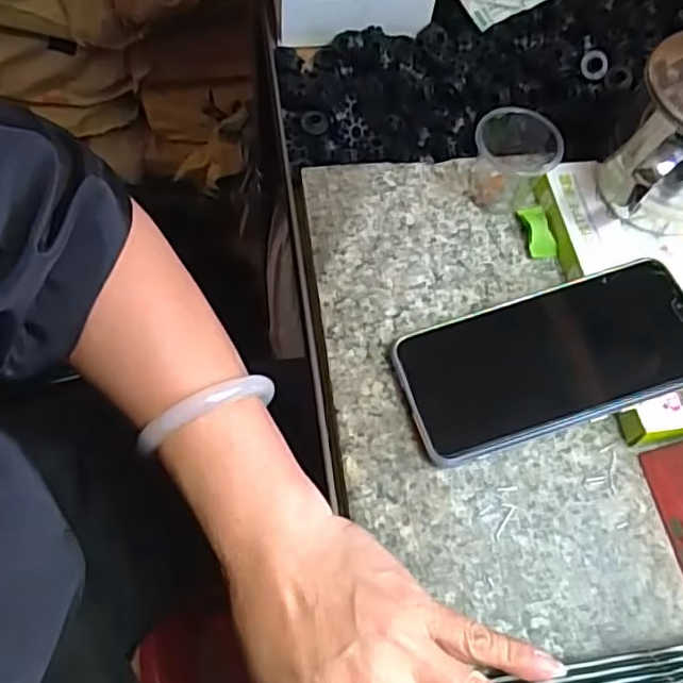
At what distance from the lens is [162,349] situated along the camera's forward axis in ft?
0.98

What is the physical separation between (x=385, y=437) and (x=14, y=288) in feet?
0.61

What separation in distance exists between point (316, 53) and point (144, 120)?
867 mm

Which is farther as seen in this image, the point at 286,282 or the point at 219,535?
the point at 286,282

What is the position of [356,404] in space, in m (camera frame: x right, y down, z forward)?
(0.008, 0.033, 0.346)

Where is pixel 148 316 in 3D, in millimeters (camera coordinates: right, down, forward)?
(-88, -11, 298)

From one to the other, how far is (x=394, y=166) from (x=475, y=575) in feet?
0.83

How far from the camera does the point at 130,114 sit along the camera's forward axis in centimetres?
123.7

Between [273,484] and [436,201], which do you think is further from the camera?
[436,201]

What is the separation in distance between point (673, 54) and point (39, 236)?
33.0 centimetres

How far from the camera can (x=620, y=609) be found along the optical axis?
310 mm

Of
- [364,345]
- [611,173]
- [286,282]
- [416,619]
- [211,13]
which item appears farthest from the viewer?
[211,13]

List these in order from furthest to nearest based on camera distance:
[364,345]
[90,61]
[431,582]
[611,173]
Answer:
[90,61]
[611,173]
[364,345]
[431,582]

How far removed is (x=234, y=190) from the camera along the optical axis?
1.24m

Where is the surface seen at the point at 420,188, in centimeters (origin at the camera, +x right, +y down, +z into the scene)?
(5.0, -9.7, 41.7)

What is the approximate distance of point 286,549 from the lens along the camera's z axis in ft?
0.92

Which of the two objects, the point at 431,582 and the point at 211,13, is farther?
the point at 211,13

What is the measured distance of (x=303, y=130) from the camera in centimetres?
44.1

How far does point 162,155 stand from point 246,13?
0.38 meters

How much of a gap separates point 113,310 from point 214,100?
3.421ft

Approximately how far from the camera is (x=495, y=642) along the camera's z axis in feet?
0.91

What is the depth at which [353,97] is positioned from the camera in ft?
1.45

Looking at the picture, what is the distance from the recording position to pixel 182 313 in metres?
0.30
